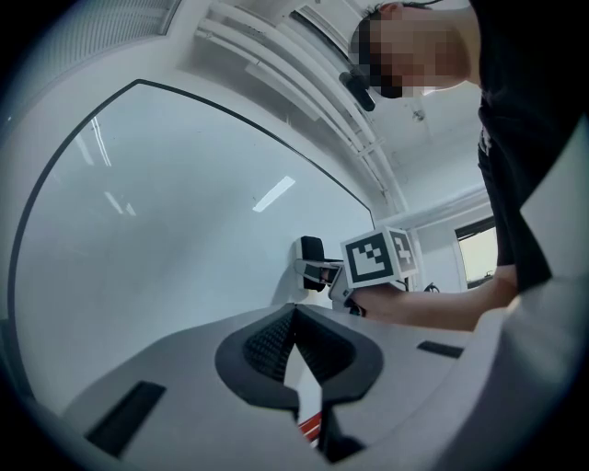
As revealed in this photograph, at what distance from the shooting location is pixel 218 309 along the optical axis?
0.580 feet

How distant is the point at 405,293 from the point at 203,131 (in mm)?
475

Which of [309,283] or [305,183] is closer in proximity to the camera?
[309,283]

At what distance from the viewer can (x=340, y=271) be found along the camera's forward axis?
186mm

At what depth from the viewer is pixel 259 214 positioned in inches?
10.76

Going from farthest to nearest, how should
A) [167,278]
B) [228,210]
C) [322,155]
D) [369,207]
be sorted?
[369,207], [322,155], [228,210], [167,278]

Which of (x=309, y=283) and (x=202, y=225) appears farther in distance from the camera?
(x=309, y=283)

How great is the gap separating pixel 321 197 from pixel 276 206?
21.2 centimetres

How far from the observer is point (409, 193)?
71.98 inches

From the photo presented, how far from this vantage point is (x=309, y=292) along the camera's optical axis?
304 millimetres

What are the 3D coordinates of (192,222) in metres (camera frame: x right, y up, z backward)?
(-0.158, 0.021, -0.187)

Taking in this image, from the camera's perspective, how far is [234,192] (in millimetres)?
249

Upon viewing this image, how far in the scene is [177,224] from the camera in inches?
6.72

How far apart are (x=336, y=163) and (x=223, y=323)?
75.38 inches

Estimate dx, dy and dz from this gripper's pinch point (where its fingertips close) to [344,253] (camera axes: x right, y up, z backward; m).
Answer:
(0.059, 0.029, -0.070)

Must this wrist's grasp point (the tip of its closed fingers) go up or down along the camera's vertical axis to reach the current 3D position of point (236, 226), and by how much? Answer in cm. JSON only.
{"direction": "up", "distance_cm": 6.9}

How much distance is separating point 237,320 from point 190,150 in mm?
303

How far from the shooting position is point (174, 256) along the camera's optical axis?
15.8 cm

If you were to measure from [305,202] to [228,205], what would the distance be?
21.8cm

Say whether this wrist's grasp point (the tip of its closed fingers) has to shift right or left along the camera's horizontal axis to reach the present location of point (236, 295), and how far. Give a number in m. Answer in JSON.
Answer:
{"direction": "left", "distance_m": 0.099}

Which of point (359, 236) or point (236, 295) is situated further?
point (236, 295)

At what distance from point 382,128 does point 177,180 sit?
2677 mm

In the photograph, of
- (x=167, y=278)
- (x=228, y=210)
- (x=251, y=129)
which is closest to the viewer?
(x=167, y=278)

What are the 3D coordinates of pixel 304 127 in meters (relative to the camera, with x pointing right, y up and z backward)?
(0.109, 1.233, -1.347)

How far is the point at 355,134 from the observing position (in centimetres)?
134.7

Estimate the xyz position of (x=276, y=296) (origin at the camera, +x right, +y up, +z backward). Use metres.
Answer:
(-0.034, -0.115, -0.246)

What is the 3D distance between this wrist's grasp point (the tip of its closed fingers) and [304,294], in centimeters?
19.8
